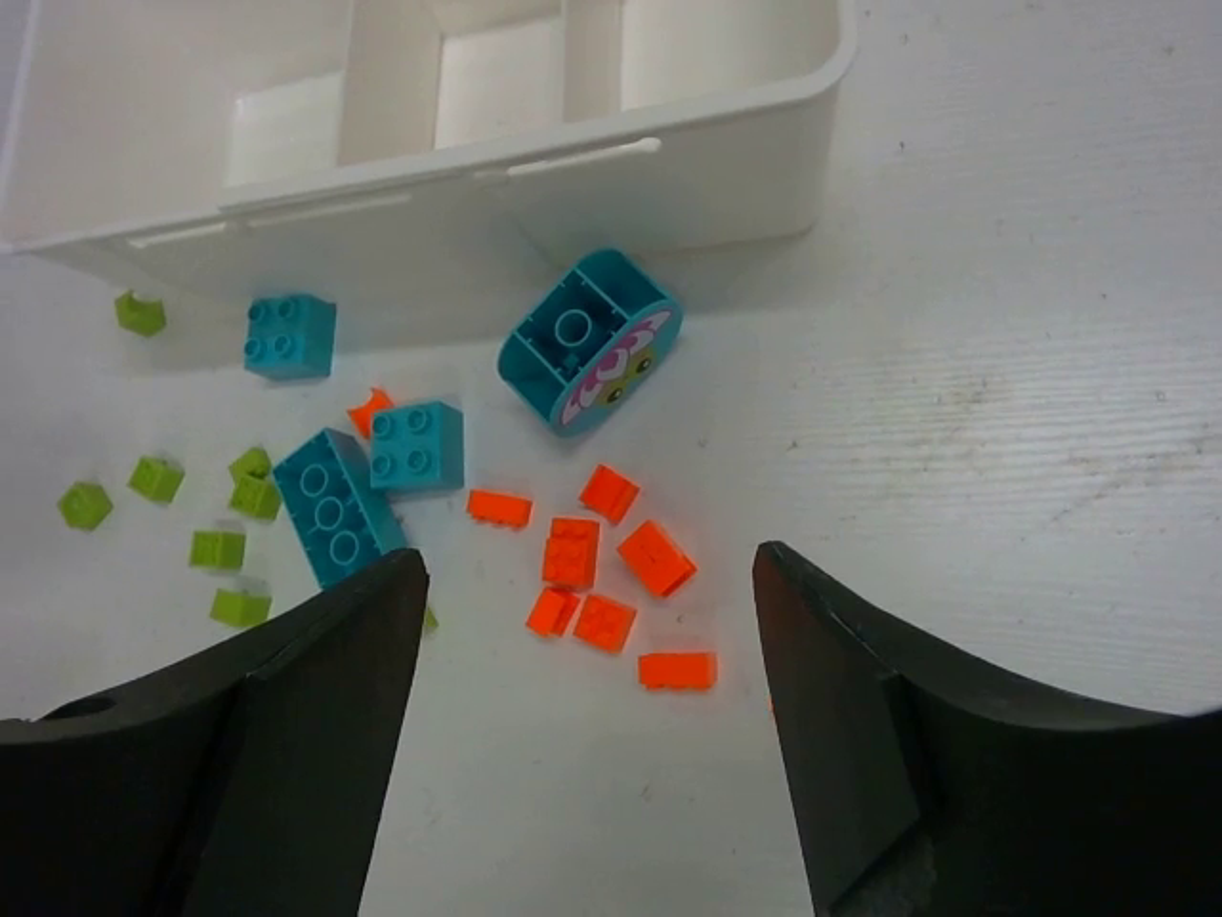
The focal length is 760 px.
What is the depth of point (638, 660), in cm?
26.8
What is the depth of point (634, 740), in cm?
26.3
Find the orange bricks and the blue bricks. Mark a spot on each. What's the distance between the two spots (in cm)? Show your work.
Orange bricks: at (587, 562), depth ~ 27.0 cm
Blue bricks: at (335, 507), depth ~ 30.1 cm
Difference across the image ~ 10.3 cm
Depth difference = 30.1 - 27.0 = 3.1 cm
Distance = sqrt(difference across the image**2 + depth difference**2) = sqrt(10.3**2 + 3.1**2) = 10.8 cm
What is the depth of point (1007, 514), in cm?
24.0
